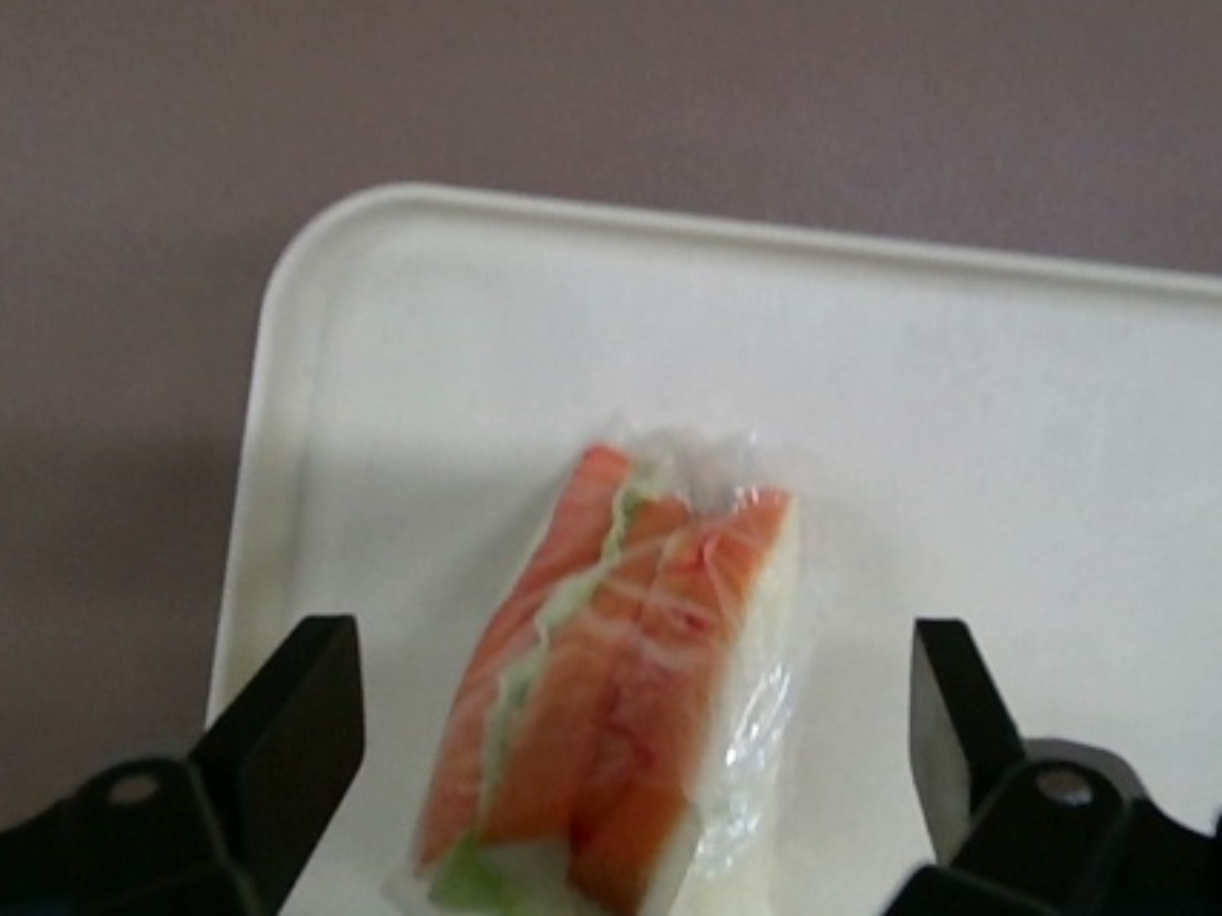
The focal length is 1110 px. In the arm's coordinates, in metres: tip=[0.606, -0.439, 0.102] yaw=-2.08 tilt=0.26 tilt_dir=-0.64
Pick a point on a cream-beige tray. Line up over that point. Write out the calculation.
Cream-beige tray: pixel (1177, 485)
Going straight down, the gripper lands at: (653, 594)
Error right in the picture ~ 0.125 m
Error up in the picture ~ 0.015 m
Picture right, in the arm's axes = (cos(yaw), sin(yaw)) = (cos(-2.08), sin(-2.08)) = (-0.487, -0.873)
Picture up, in the arm's axes = (-sin(yaw), cos(yaw)) = (0.873, -0.487)
Move = error right * picture right + error up * picture up = 0.125 * (-0.487, -0.873) + 0.015 * (0.873, -0.487) = (-0.048, -0.116) m
Target = tip + move = (0.606, -0.439) + (-0.048, -0.116) = (0.558, -0.555) m
Length of the move = sqrt((-0.048)**2 + (-0.116)**2) = 0.126 m
Lined up before the move (within 0.02 m)? 0.126 >= 0.02, so no
